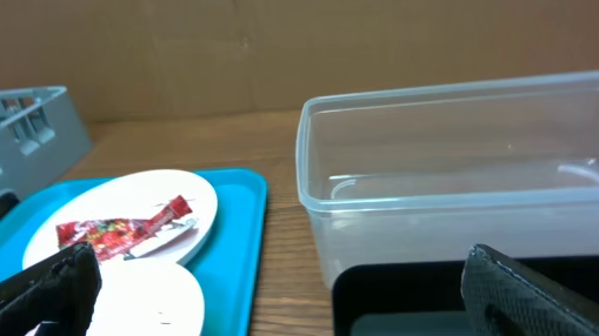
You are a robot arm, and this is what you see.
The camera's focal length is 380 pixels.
approach-axis distance from the gripper tips to the red snack wrapper = 21cm
fingertip-to-white plate seen at 126,197 lateral offset = 18cm left
lateral move to align with the red snack wrapper = 16cm left
the white plate seen at 126,197 distance from lens = 44cm
